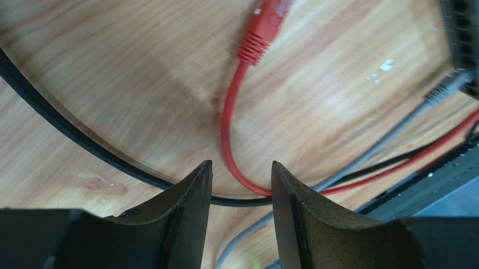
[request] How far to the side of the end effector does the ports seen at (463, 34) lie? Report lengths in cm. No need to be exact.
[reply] The left/right gap between the gripper fingers and the ports seen at (463, 34) measures 15 cm right.
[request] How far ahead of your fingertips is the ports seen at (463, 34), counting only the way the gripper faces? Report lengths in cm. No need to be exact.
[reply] The approach-axis offset between the TCP and the ports seen at (463, 34) is 8 cm.
